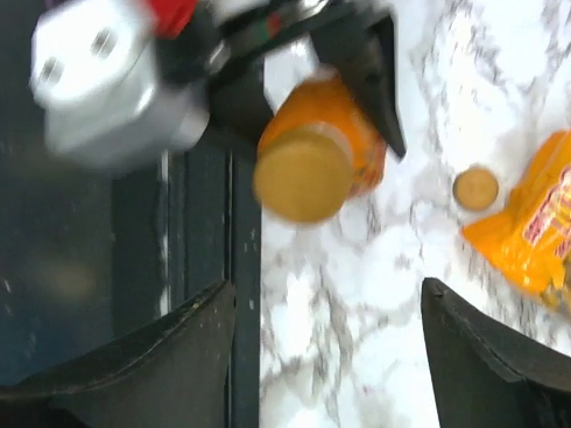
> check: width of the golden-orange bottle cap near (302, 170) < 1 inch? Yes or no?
no
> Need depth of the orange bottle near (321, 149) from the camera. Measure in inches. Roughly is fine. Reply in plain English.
From the look of it, the orange bottle near (321, 149) is 7 inches from the camera.
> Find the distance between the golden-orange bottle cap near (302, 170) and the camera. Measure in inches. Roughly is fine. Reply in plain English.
The golden-orange bottle cap near (302, 170) appears at a camera distance of 7 inches.
